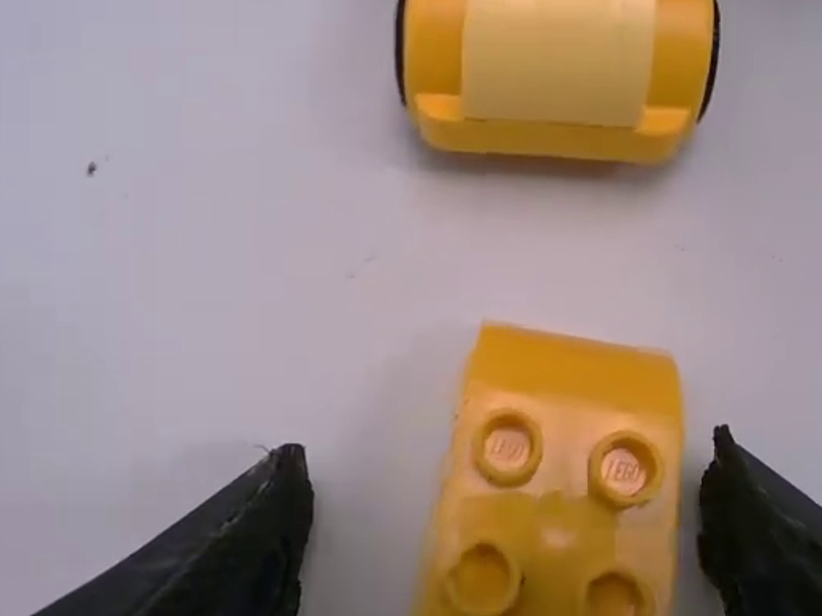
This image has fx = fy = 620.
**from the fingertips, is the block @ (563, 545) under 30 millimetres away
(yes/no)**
yes

